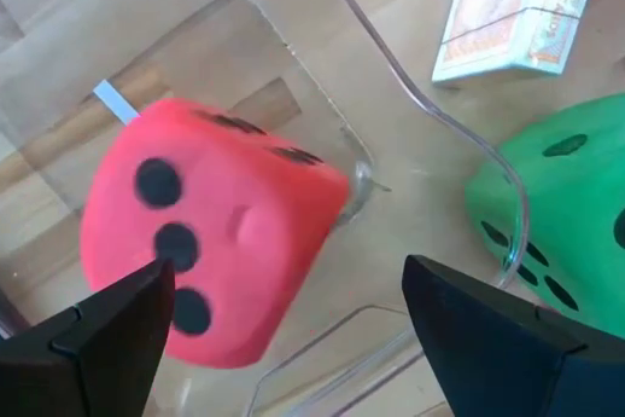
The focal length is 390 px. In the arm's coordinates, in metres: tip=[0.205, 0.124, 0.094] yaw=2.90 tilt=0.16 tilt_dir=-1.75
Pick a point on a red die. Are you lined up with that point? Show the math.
Red die: at (210, 260)
Spot straight below the gripper: (286, 248)
Gap right in the picture ≈ -0.026 m
Gap up in the picture ≈ -0.004 m
Picture right, in the arm's axes = (cos(yaw), sin(yaw)) = (cos(2.90), sin(2.90)) = (-0.971, 0.239)
Picture up, in the arm's axes = (-sin(yaw), cos(yaw)) = (-0.239, -0.971)
Move = gap right * picture right + gap up * picture up = -0.026 * (-0.971, 0.239) + (-0.004) * (-0.239, -0.971) = (0.026, -0.002) m
New position = tip + move = (0.205, 0.124) + (0.026, -0.002) = (0.231, 0.122) m
Length of the move = sqrt(0.026^2 + (-0.002)^2) = 0.026 m
Lined up (within 0.02 m)? 0.026 >= 0.02, so no
